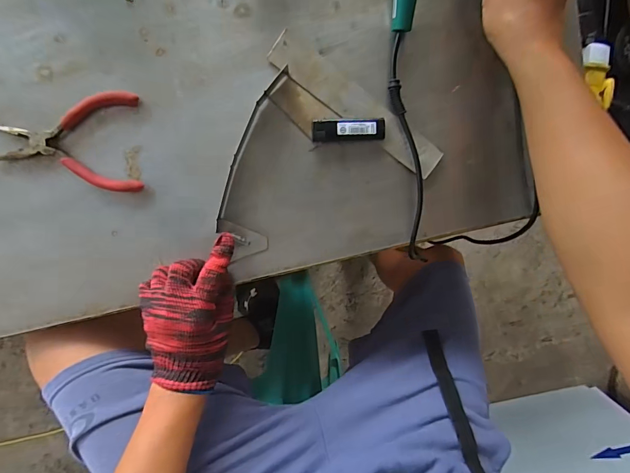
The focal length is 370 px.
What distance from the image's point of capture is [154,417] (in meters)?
0.358

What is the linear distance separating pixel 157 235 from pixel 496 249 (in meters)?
1.142

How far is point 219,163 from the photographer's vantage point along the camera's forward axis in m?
0.399

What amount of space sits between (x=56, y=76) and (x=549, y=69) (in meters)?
0.469

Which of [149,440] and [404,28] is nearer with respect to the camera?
[149,440]

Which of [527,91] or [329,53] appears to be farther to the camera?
[329,53]

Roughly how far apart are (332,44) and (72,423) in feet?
1.639

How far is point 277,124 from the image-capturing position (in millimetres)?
399

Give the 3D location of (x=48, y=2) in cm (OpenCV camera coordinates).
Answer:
(-26.7, -23.4, 37.0)

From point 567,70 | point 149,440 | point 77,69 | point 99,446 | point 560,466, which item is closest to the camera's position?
point 567,70

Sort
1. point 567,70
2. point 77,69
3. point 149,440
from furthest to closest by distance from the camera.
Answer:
1. point 77,69
2. point 149,440
3. point 567,70

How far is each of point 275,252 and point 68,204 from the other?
22.4 cm

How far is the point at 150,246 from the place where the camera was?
40.7cm

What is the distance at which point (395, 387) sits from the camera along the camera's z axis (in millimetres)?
491

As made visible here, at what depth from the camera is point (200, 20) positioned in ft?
1.243

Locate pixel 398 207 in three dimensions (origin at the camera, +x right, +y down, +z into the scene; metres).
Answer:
(0.096, -0.033, 0.425)

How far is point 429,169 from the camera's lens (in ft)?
1.356

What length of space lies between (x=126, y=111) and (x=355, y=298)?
97.0 centimetres

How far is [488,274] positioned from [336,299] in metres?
0.529

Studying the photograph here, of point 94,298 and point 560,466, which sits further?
point 560,466

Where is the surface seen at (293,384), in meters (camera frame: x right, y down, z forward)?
(-0.033, 0.228, 0.570)

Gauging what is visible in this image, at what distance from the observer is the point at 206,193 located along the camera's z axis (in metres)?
0.404

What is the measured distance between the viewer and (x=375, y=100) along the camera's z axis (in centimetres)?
40.0
